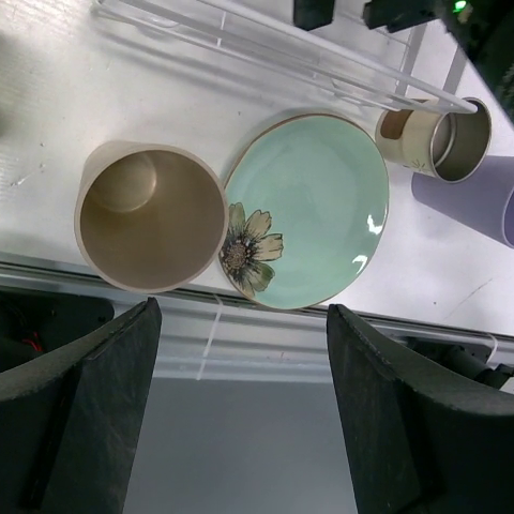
Q1. Were the small metal cup near (449, 140) and the tan cup near (148, 220) swapped, would the camera then see the tan cup near (148, 220) to the right or left of the small metal cup near (449, 140)?
A1. right

Q2. In this photo, which edge of the small metal cup near (449, 140) faces toward the tan cup near (148, 220): left or right?
A2. left

Q3. If this photo were flipped upside down, would the small metal cup near (449, 140) appear below the tan cup near (148, 220)?
A3. yes

